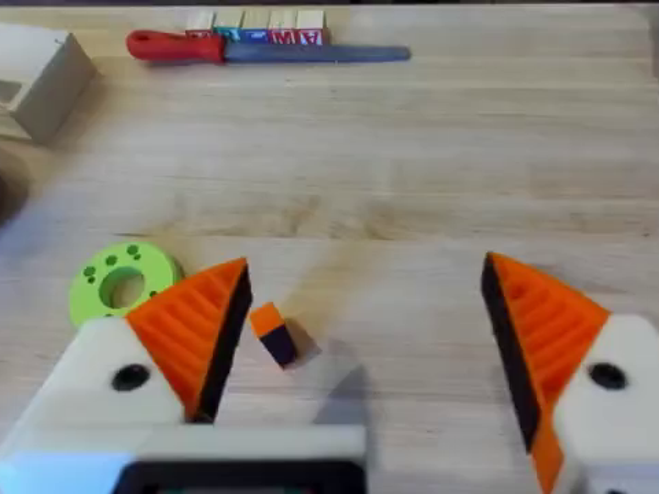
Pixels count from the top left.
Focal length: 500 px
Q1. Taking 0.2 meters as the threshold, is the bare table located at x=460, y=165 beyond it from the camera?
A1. yes

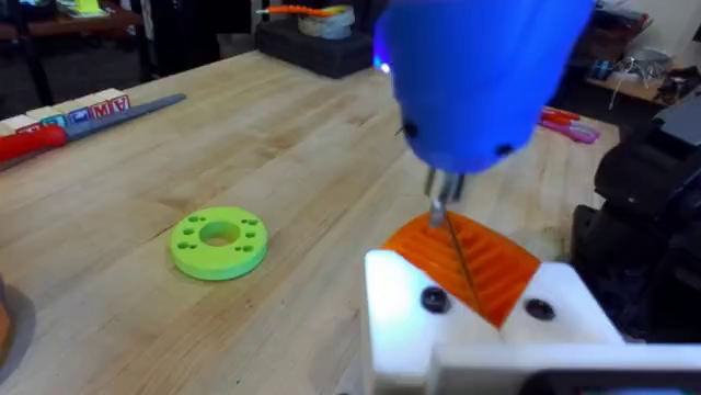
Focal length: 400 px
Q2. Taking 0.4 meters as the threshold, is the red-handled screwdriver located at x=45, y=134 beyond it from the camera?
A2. yes

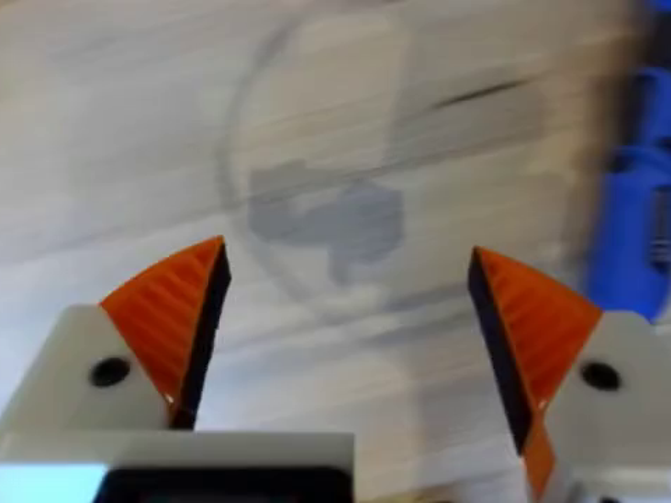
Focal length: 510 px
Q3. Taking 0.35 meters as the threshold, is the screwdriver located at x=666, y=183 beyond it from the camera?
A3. no

